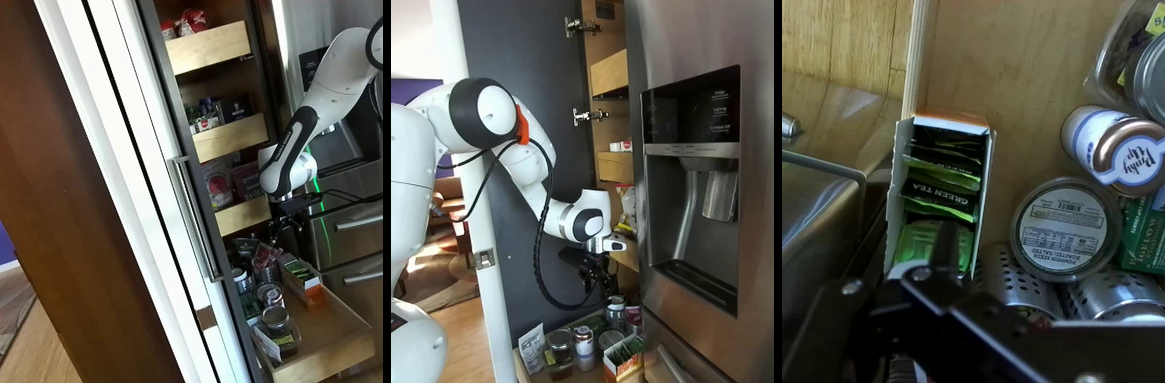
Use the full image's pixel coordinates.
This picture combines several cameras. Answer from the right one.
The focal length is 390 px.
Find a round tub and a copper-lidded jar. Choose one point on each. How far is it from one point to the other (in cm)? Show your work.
Round tub: at (1064, 229), depth ≈ 41.9 cm
Copper-lidded jar: at (1139, 160), depth ≈ 32.1 cm
Gap across the image ≈ 7.8 cm
Depth gap = 41.9 - 32.1 = 9.8 cm
Distance = √(gap across the image² + depth gap²) = √(7.8² + 9.8²) = 12.5 cm
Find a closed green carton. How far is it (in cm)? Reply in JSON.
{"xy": [1154, 229], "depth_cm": 40.3}
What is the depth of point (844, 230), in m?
0.337
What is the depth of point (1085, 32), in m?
0.416
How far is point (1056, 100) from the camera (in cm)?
44.2
